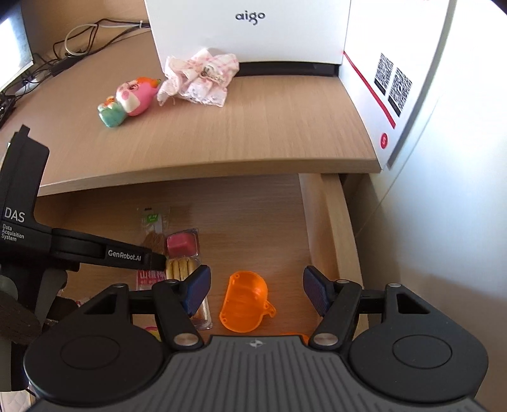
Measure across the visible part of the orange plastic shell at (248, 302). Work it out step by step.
True size ≈ 5.2 cm
Edge pixels: (224, 296), (276, 311)
Size in the image = √((276 - 224)² + (311 - 296)²) = 54 px
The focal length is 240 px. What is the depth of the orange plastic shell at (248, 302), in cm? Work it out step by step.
Distance = focal length · true size / size in the image = 240 · 5.2 / 54 = 23.1 cm
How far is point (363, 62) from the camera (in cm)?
16.4
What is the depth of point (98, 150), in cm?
19.2
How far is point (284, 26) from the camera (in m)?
0.184
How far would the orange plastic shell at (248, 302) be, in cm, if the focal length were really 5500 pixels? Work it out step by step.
Distance = focal length · true size / size in the image = 5500 · 5.2 / 54 = 529.6 cm
